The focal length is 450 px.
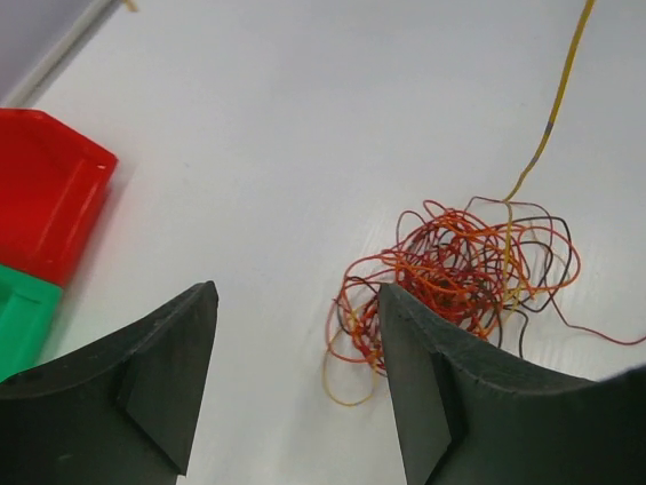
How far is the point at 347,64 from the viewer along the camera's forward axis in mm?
446

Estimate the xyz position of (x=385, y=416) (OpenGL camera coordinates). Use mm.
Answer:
(41, -115, -295)

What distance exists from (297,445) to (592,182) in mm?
307

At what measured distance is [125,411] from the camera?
7.6 centimetres

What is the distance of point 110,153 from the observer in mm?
373

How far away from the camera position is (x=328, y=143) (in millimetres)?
402

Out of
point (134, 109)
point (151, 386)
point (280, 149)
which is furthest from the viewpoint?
point (134, 109)

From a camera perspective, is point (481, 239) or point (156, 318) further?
point (481, 239)

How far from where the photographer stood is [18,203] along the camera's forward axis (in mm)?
390

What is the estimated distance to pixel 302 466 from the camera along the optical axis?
0.285 meters

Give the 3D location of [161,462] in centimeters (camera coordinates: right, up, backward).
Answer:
(-3.5, -4.7, -9.5)

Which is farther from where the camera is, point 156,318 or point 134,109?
point 134,109

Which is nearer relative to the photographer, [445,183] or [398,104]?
[445,183]

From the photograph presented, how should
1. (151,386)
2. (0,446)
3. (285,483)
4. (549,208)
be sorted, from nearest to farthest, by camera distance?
(0,446) < (151,386) < (285,483) < (549,208)

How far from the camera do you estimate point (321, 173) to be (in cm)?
38.8

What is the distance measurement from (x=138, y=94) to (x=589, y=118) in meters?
0.427

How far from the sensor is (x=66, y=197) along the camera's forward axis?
0.343 metres

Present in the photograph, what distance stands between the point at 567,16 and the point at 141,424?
0.536m

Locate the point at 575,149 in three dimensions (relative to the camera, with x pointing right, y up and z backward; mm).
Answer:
(215, 79, -381)

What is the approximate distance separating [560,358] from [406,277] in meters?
0.118

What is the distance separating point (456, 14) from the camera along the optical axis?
46.8 centimetres

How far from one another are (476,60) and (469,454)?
17.52 inches

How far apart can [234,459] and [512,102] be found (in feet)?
1.227
